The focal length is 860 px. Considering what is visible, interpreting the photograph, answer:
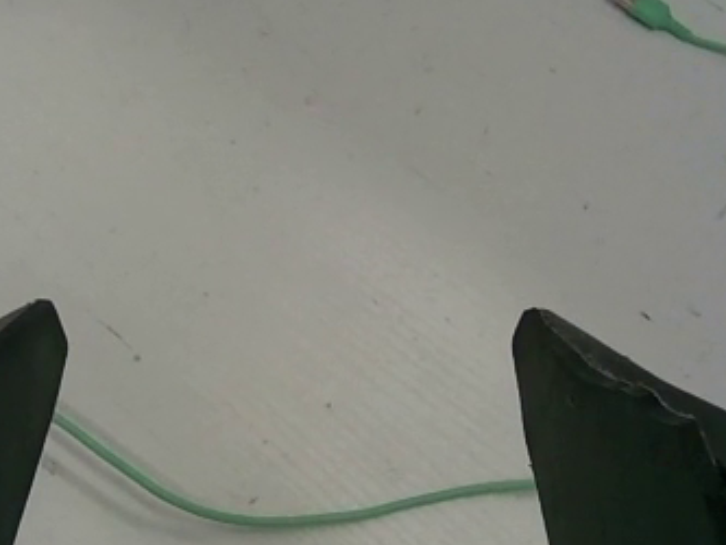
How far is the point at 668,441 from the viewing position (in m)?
0.090

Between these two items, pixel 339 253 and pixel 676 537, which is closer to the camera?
pixel 676 537

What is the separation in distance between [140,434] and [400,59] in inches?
7.73

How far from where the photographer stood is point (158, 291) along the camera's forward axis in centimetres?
32.6

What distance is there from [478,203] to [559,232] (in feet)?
0.117

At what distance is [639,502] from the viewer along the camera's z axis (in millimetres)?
97

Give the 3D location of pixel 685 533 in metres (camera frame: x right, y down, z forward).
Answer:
(0.031, 0.025, 0.085)

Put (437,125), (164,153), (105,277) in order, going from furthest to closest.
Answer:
(437,125) > (164,153) > (105,277)

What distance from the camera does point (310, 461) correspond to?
1.023 feet

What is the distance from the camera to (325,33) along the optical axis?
0.380 m

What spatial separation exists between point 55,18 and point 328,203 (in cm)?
14.7

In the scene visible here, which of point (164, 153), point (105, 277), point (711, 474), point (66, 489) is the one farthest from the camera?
point (164, 153)

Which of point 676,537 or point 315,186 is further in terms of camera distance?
point 315,186

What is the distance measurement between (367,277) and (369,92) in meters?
0.087

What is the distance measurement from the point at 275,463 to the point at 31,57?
20.0 centimetres

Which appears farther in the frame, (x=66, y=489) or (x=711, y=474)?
(x=66, y=489)

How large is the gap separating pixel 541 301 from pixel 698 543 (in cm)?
26.9

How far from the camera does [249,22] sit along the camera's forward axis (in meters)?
0.377

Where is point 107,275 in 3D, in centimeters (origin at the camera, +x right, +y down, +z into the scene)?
(-9.8, 0.1, 32.5)

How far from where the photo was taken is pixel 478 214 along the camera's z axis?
0.358 meters

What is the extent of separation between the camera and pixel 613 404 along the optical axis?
105 millimetres

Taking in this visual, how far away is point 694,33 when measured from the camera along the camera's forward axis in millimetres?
409

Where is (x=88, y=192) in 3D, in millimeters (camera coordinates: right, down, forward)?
(-110, -32, 336)
